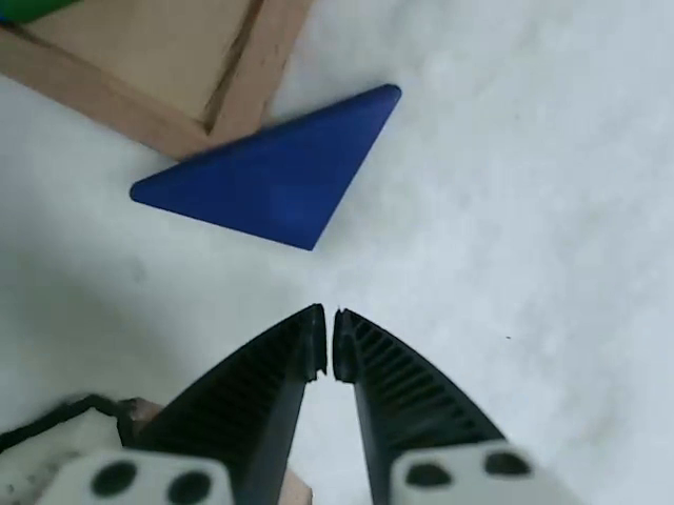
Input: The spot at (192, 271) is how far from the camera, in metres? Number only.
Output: 0.162
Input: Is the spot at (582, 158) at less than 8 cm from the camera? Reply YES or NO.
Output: NO
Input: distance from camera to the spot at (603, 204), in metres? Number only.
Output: 0.154
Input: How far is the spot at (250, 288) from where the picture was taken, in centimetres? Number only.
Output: 16.5
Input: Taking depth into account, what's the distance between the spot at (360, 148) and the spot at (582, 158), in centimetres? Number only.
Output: 7.0
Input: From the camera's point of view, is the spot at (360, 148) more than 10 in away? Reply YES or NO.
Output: NO
